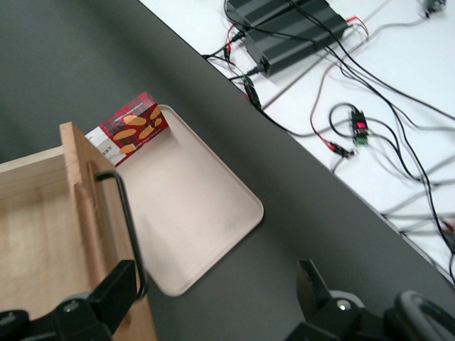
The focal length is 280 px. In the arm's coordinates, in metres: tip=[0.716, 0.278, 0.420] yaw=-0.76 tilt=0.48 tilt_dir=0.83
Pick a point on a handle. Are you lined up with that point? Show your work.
Handle: pixel (121, 185)
Spot straight below the gripper: (230, 268)
Offset right in the image ~ -0.116 m
Offset up in the image ~ 0.089 m
Image right, in the arm's axes = (cos(yaw), sin(yaw)) = (cos(-0.76), sin(-0.76)) = (0.725, -0.689)
Image up, in the arm's axes = (-sin(yaw), cos(yaw)) = (0.689, 0.725)
Move = offset right * image right + offset up * image up = -0.116 * (0.725, -0.689) + 0.089 * (0.689, 0.725) = (-0.023, 0.144) m
Target = tip + move = (0.716, 0.278) + (-0.023, 0.144) = (0.693, 0.422) m
Length of the move = sqrt((-0.023)**2 + 0.144**2) = 0.146 m
Lined up (within 0.02 m)? 0.146 >= 0.02, so no
